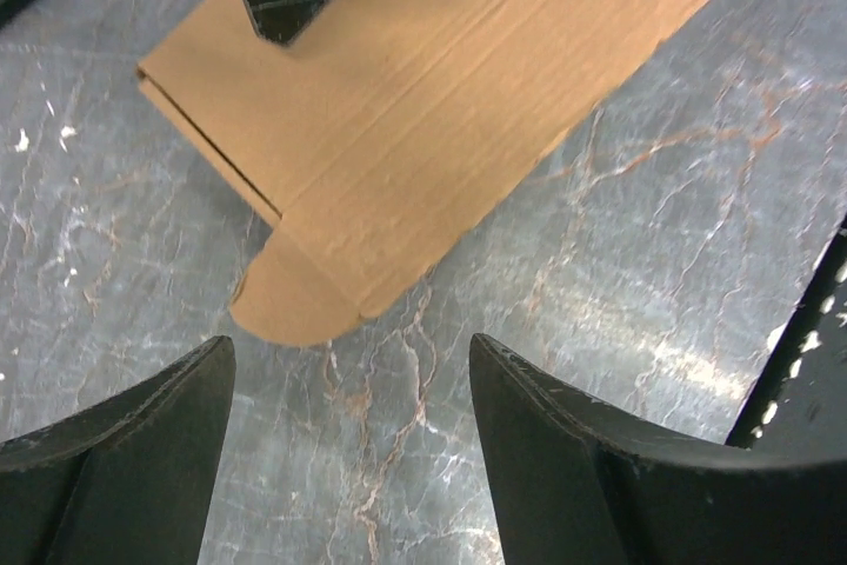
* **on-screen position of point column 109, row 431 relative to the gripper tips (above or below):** below
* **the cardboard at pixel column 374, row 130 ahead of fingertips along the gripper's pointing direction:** 74 mm
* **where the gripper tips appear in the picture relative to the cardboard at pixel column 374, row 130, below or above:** below
